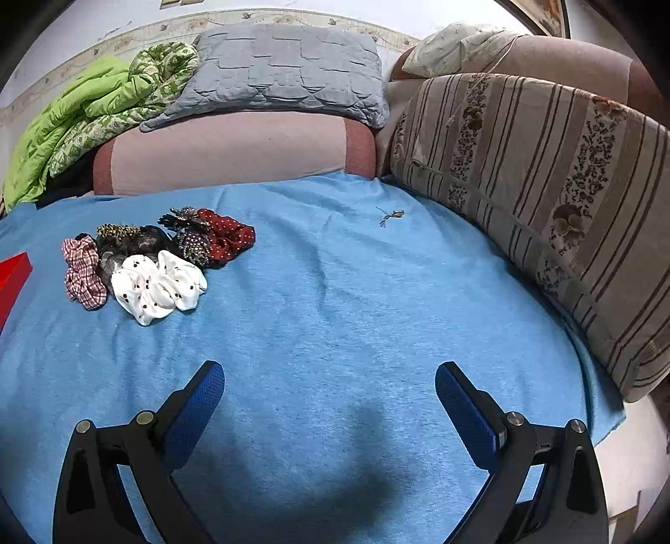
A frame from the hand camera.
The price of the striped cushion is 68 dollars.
(1) How far does the spot near (191, 240) lie from the point of view of this shot (meters)?
Solution: The distance between the lens and the spot near (191, 240) is 0.234 m.
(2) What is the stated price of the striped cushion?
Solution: The stated price is 68 dollars.
(3) Range to the spot at pixel (454, 305) (meters)?
Solution: The spot at pixel (454, 305) appears at a camera distance of 0.253 m.
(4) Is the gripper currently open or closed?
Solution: It is open.
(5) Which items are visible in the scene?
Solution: Scrunchies, cushions, blue cloth, green fabric, small metallic item, red object, gripper jaws
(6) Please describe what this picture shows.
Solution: A gripper with two dark jaws is positioned over a blue cloth on which a cluster of scrunchies and a small metallic item lie, with cushions and folded fabrics around the edges.
